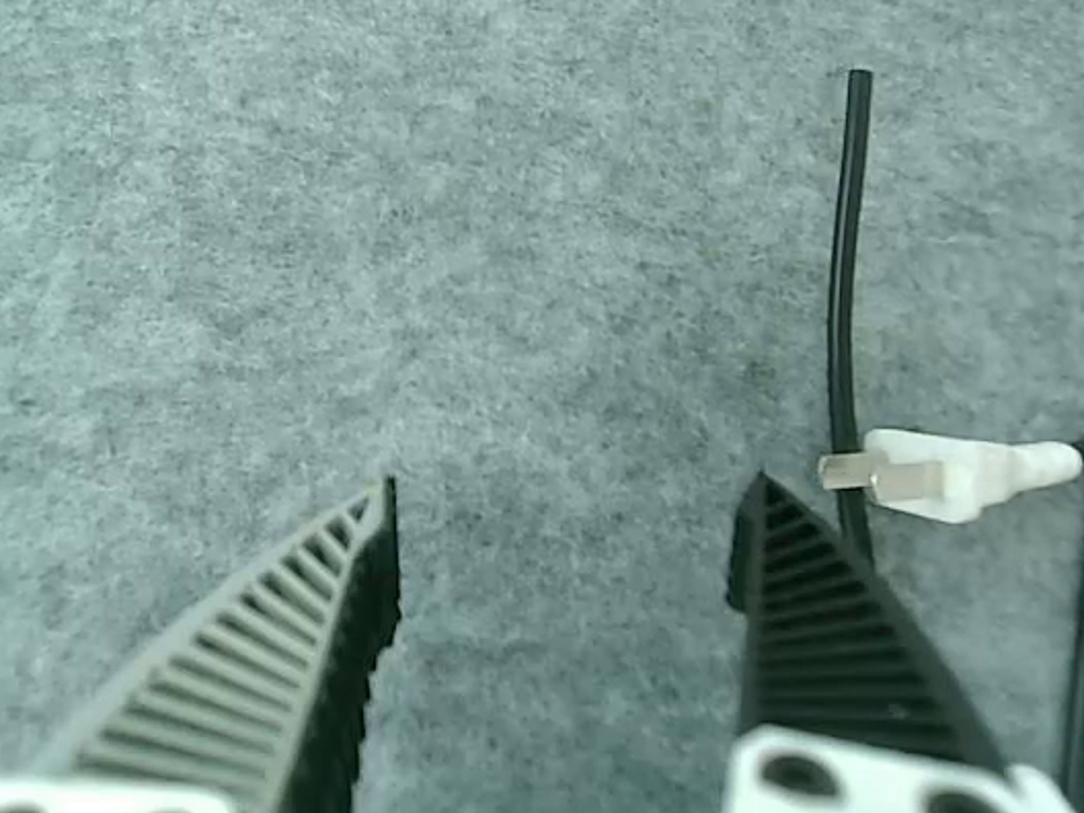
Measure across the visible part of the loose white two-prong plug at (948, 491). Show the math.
Real size ≈ 1.5 cm
Edges: (946, 522), (952, 438)
Size in pixels = sqrt((952 - 946)^2 + (522 - 438)^2) = 84 px
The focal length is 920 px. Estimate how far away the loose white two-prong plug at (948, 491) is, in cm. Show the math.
Depth = focal length * real size / size in pixels = 920 * 1.5 / 84 = 16.4 cm
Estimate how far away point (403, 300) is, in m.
0.191
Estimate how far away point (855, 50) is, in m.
0.237
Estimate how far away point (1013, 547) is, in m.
0.180
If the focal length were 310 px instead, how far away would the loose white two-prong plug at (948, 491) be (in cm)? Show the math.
Depth = focal length * real size / size in pixels = 310 * 1.5 / 84 = 5.5 cm
